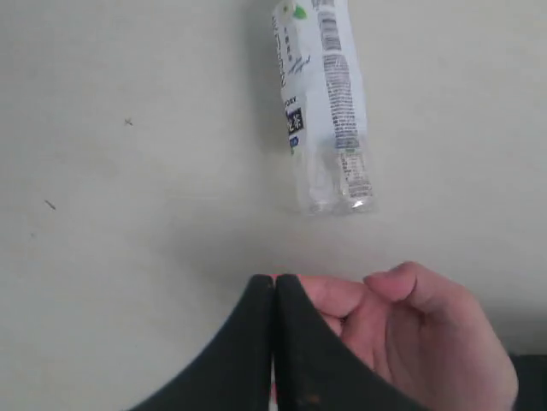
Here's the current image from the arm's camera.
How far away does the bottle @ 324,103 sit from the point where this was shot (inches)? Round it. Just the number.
12
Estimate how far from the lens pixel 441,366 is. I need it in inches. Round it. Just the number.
8
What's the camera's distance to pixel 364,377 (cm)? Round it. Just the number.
7
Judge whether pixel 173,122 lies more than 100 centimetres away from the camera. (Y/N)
N.
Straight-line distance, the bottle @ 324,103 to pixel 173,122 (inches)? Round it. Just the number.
6
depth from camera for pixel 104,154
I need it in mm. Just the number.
406
